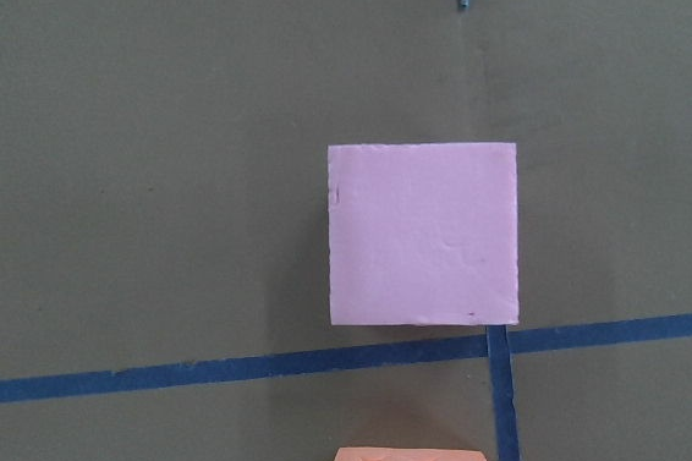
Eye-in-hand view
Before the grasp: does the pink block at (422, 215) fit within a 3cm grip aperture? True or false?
False.
